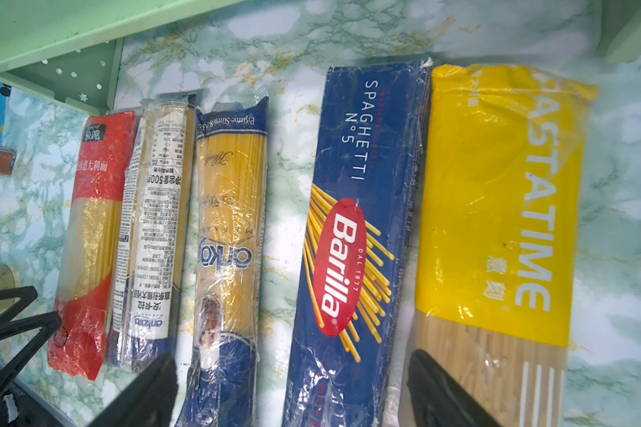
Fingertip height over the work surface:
5.4 inches
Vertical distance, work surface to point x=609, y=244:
0.0 inches
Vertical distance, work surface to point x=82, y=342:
1.0 inches
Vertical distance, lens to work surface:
8.9 inches
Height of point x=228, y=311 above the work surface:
1.3 inches
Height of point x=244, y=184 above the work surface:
1.1 inches
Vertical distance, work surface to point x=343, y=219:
1.6 inches
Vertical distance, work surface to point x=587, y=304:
0.0 inches
